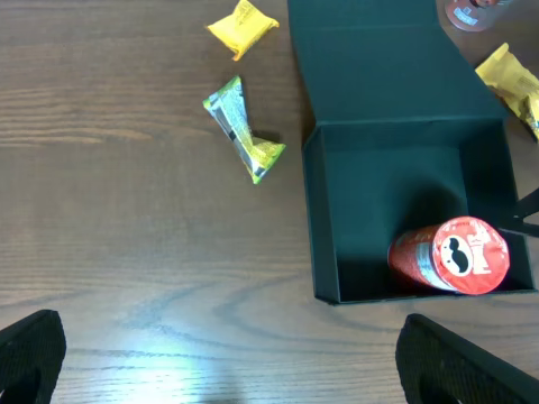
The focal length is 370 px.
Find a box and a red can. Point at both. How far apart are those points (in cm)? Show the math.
Box: pixel (409, 166), depth ≈ 44.8 cm
Red can: pixel (451, 256), depth ≈ 31.6 cm
Offset in the image plane ≈ 9.5 cm
Depth offset = 44.8 - 31.6 = 13.2 cm
Distance = √(offset in the image plane² + depth offset²) = √(9.5² + 13.2²) = 16.3 cm
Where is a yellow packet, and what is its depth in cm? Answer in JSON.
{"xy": [529, 97], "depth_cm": 43.0}
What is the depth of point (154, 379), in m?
0.407
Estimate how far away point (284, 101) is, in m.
0.464
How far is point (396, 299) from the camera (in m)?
0.353
